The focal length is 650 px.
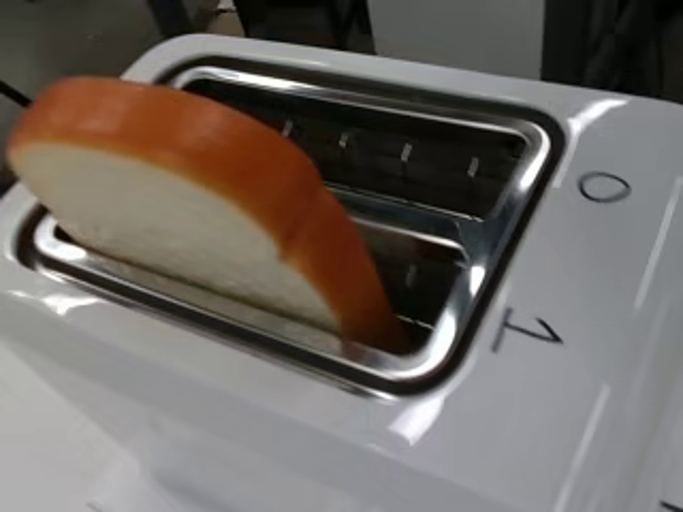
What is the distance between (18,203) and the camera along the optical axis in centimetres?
23.1

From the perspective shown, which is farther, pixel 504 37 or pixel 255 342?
pixel 504 37

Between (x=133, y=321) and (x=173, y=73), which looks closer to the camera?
(x=133, y=321)

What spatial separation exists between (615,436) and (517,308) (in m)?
0.04

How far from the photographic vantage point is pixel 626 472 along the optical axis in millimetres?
143

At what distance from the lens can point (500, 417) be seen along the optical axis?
0.15 m

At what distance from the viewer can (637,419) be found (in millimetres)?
146

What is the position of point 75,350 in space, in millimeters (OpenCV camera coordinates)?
(-84, 30, 203)

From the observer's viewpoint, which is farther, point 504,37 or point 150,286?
point 504,37

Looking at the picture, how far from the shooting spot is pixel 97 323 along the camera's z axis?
0.636 ft

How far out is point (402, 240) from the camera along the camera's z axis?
19.2 centimetres

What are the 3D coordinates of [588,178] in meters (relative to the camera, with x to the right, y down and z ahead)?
(0.069, -0.022, 0.185)

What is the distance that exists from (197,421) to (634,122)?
15.7cm

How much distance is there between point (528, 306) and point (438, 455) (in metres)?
0.04

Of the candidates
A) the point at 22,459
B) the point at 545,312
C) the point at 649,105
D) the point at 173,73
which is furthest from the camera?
the point at 22,459

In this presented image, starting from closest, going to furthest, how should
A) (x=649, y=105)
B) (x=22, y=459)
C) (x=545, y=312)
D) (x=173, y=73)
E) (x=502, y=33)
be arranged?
(x=545, y=312) < (x=649, y=105) < (x=173, y=73) < (x=22, y=459) < (x=502, y=33)

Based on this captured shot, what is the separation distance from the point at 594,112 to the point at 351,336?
0.10 metres

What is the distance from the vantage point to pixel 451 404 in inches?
6.05

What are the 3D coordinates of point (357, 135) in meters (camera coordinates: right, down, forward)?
(0.005, -0.044, 0.237)

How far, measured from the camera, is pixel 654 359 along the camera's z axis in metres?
0.15

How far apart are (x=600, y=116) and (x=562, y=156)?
0.066 ft

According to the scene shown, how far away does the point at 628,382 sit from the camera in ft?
0.49

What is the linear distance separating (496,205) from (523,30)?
3.544 ft
